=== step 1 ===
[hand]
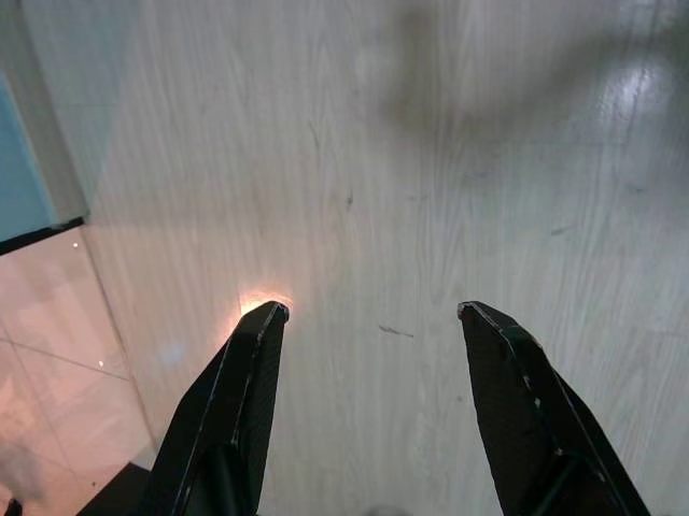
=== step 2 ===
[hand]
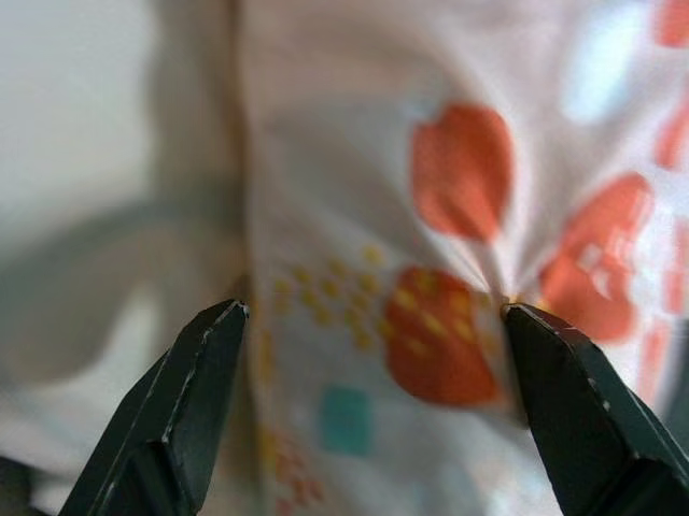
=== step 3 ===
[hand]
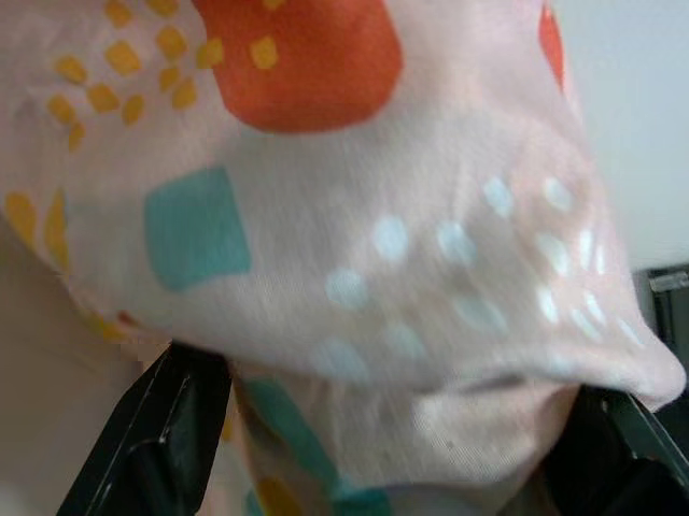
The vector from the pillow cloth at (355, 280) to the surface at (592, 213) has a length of 4.5 centimeters.
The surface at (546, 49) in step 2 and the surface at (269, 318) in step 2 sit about 8.9 centimeters from each other.
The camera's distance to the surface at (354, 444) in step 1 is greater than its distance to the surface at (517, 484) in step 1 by 53.8 centimeters.
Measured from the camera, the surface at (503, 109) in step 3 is 6.9 centimeters away.
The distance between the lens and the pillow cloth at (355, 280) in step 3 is 6.2 centimeters.
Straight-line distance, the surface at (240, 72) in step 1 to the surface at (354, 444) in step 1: 49.8 centimeters.
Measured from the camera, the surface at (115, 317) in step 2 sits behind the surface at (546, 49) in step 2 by 2.1 centimeters.
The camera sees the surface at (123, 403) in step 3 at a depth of 6.6 centimeters.
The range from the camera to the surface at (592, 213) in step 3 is 7.6 centimeters.
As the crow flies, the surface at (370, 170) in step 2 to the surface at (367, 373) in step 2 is 4.9 centimeters.
